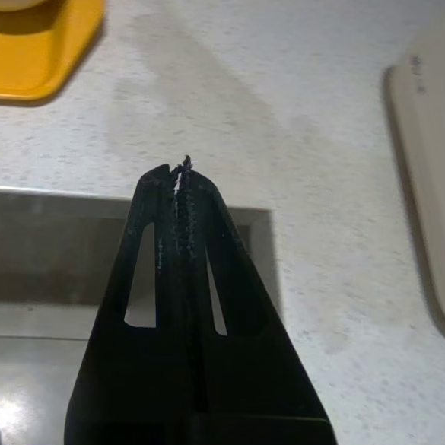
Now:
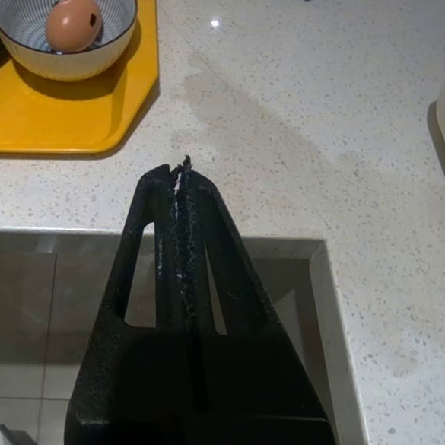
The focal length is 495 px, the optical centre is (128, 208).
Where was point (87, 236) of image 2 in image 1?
[19, 197]
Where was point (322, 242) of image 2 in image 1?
[267, 212]
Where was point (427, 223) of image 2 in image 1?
[371, 196]
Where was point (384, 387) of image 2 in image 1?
[316, 364]
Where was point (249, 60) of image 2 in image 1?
[206, 3]
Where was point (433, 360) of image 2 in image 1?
[364, 337]
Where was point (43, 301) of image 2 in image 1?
out of view
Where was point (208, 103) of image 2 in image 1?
[158, 49]
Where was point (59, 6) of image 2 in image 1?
out of view
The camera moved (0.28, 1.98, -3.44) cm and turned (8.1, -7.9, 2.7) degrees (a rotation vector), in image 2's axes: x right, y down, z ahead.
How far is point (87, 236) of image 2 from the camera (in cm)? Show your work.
Same point in image 1: (19, 197)
Lens distortion: small
With the camera's turn undone = (19, 197) rotated by (-8.1, 7.9, -2.7) degrees = (90, 270)
Disparity in y = 270 - 236 = 34 px
Pixels from centre = 270 - 208 = 62 px
Depth = (focal length * move down - pixels from centre * move ahead) / disparity = (495 * 1.98 - 62 * (-3.44)) / 34 = (980.1 - (-213.28)) / 34 = 1193.38 / 34 = 35.1 cm
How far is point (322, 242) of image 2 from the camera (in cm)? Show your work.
Same point in image 1: (267, 212)
Lens distortion: small
With the camera's turn undone = (267, 212) rotated by (-8.1, 7.9, -2.7) degrees = (348, 276)
Disparity in y = 276 - 242 = 34 px
Pixels from centre = 276 - 208 = 68 px
Depth = (focal length * move down - pixels from centre * move ahead) / disparity = (495 * 1.98 - 68 * (-3.44)) / 34 = (980.1 - (-233.92)) / 34 = 1214.02 / 34 = 35.7 cm
